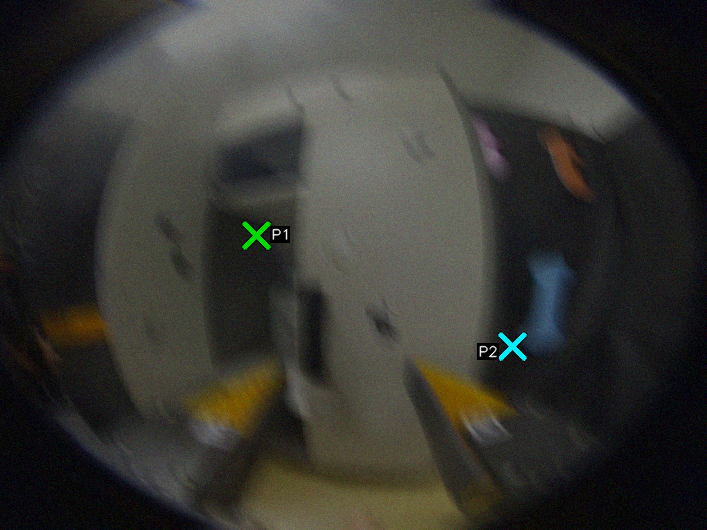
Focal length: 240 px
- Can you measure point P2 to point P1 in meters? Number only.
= 0.824
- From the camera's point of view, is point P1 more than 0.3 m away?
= yes
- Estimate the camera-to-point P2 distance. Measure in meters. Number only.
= 0.566
